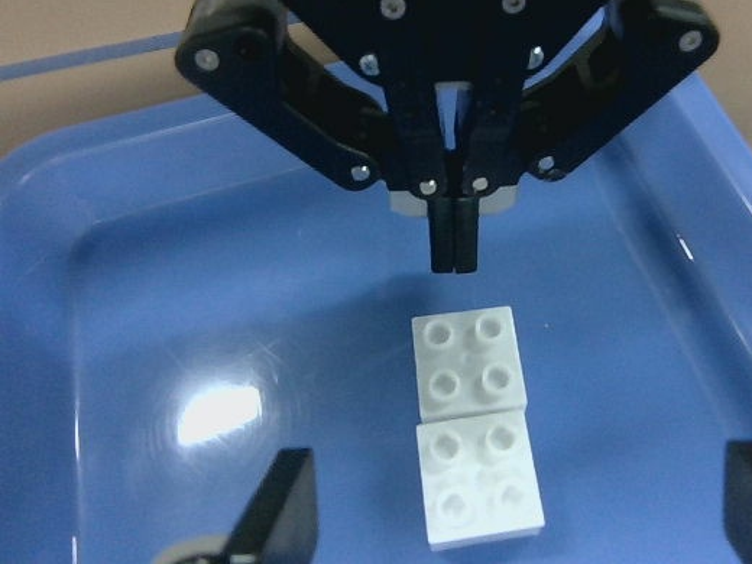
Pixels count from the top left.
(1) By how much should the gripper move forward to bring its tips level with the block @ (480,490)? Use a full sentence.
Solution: The remaining forward travel before the fingers are even with the block @ (480,490) is 0.029 m.
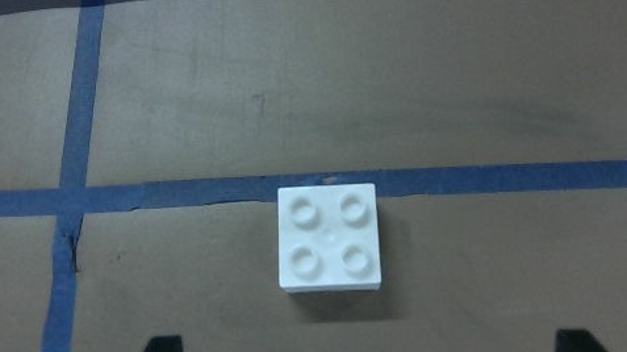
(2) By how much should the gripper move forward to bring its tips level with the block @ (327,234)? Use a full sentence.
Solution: The remaining forward travel before the fingers are even with the block @ (327,234) is 0.039 m.
